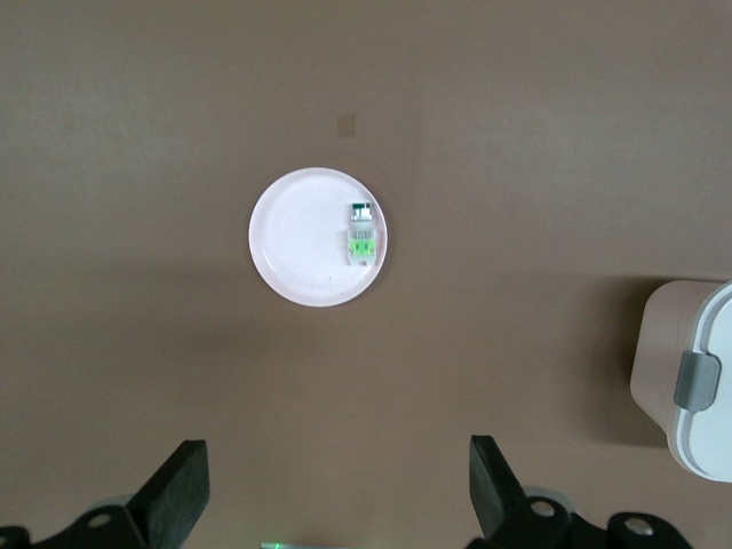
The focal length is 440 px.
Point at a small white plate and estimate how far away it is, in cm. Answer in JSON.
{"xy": [301, 216], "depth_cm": 59.9}
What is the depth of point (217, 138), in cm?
58.0
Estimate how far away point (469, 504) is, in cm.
68.1
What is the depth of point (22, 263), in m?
0.610
